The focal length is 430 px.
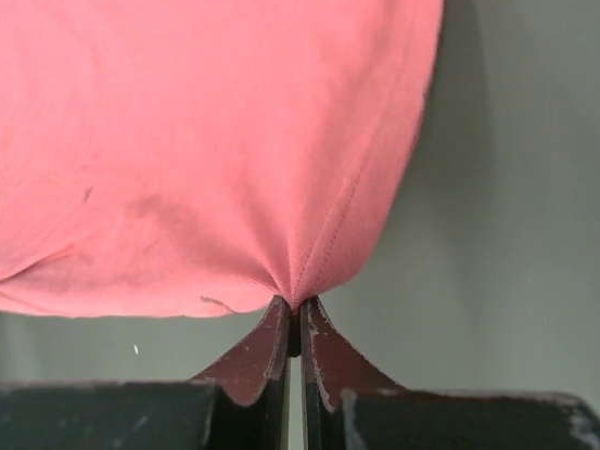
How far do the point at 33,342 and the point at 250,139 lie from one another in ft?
1.295

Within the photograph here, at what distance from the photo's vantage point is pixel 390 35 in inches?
8.31

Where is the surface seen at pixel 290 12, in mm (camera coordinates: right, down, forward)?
(-5, -114, 232)

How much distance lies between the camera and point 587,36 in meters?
0.192

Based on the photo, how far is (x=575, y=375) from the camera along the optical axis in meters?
0.199

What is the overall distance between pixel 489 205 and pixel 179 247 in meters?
0.175

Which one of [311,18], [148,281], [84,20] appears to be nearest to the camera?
[311,18]

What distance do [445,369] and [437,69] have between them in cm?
16.3

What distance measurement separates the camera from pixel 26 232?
314 millimetres

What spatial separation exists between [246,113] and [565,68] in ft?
0.531

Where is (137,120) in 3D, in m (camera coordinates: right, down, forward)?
(-0.108, -0.069, 0.286)

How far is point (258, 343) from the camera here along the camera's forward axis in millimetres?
96

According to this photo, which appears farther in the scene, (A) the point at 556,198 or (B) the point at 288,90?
(B) the point at 288,90

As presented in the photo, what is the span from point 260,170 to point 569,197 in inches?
6.02

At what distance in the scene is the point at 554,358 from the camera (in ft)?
0.667

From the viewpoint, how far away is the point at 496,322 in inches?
8.53

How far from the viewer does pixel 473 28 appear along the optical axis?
0.217m

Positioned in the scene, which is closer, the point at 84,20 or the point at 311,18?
the point at 311,18

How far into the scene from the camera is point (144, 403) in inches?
1.27

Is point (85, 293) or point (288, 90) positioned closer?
point (288, 90)

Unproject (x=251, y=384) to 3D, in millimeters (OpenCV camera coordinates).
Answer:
(-8, 28, 73)

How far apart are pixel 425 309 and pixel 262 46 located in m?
0.174

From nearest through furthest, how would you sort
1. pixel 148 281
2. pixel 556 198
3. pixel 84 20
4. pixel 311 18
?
1. pixel 556 198
2. pixel 311 18
3. pixel 148 281
4. pixel 84 20
